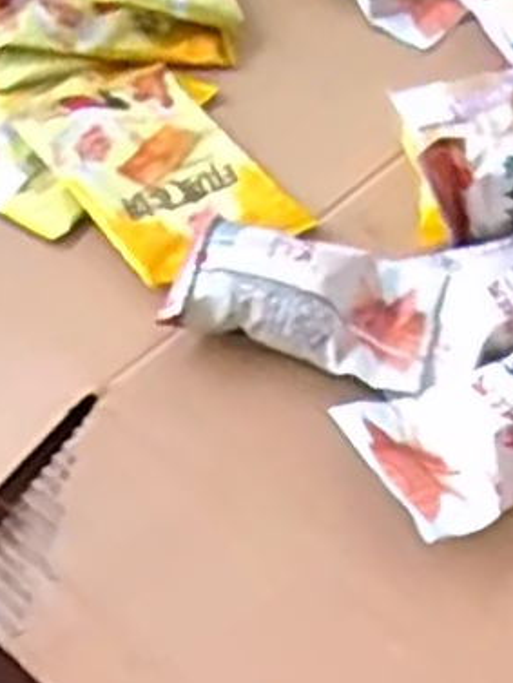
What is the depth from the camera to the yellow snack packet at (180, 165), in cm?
64.4
